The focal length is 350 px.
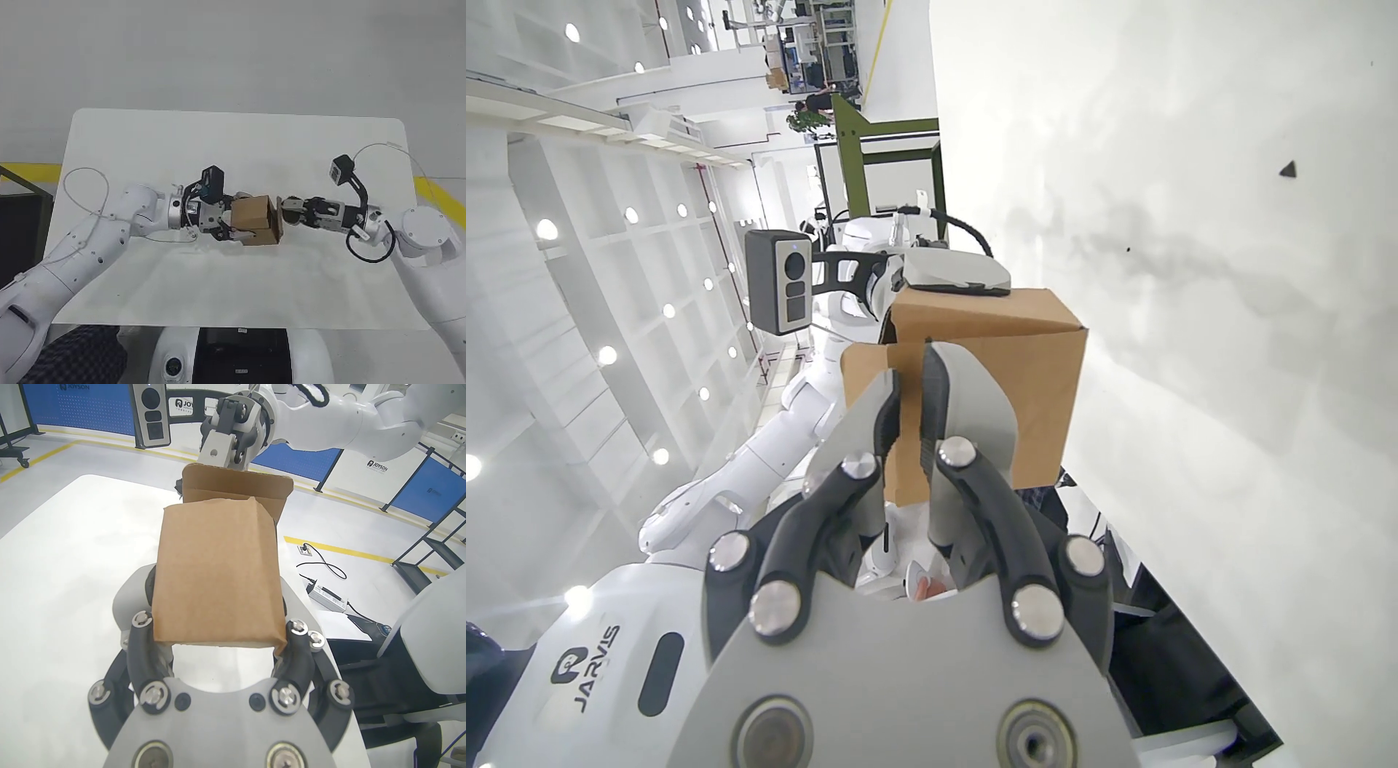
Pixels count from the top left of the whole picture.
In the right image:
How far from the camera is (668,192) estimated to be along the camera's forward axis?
5.20 meters

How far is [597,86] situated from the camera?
357.3 cm

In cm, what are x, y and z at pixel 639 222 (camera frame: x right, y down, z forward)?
(-393.9, -194.0, 454.3)

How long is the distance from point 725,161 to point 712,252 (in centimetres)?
157.7

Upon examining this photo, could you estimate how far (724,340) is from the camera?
6024mm

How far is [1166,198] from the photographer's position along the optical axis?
20.7 centimetres

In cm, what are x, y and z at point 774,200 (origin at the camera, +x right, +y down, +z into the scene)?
(-267.8, -293.3, 605.2)

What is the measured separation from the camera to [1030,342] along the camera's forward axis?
14.0 cm

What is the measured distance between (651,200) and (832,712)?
21.949 ft

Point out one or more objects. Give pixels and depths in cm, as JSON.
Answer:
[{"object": "carton", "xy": [1035, 394], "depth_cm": 14.4}]

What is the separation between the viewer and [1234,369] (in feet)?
0.61

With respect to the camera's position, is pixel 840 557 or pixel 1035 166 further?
pixel 1035 166

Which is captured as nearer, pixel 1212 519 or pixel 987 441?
pixel 987 441

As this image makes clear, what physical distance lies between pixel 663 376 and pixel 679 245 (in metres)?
2.22

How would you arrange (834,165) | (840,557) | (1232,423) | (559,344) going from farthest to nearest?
1. (559,344)
2. (834,165)
3. (1232,423)
4. (840,557)

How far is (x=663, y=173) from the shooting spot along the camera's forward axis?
5079mm

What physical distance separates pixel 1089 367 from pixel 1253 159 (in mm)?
199

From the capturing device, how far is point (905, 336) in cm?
14.0
